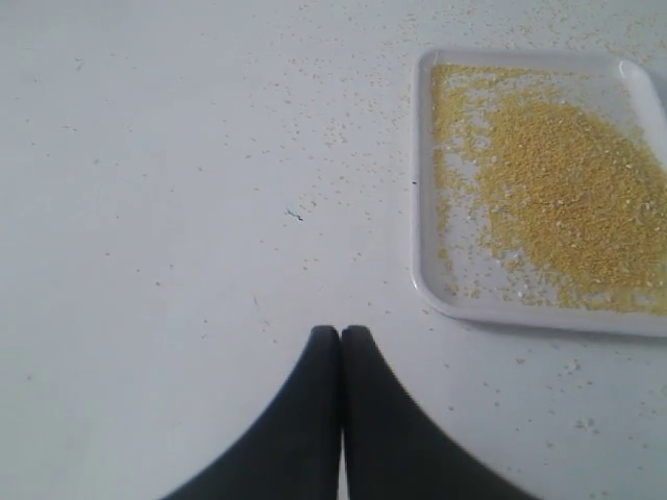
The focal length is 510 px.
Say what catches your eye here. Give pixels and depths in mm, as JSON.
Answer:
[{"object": "tray", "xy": [421, 188], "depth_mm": 363}]

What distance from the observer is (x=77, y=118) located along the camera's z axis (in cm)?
41.9

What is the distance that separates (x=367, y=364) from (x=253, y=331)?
21.5cm

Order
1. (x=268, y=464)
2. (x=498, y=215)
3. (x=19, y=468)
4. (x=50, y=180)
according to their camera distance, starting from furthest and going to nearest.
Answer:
(x=50, y=180) > (x=498, y=215) > (x=19, y=468) > (x=268, y=464)

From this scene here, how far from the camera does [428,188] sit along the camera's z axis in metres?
0.363

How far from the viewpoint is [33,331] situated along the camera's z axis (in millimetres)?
303

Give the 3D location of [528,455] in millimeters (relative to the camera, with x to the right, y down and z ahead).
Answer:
(98, 114, 259)

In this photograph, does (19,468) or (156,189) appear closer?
(19,468)

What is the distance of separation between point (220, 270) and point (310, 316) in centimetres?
6.7

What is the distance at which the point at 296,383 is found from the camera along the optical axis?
0.293ft

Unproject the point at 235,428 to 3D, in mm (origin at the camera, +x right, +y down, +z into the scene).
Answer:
(-50, 105, 268)

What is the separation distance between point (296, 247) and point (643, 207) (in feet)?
0.761

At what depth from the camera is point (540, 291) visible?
1.025 feet

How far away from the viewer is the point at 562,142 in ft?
1.247

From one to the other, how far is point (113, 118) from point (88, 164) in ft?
0.169

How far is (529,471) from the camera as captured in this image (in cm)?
25.4

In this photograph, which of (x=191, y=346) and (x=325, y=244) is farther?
(x=325, y=244)

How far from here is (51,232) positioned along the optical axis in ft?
1.143
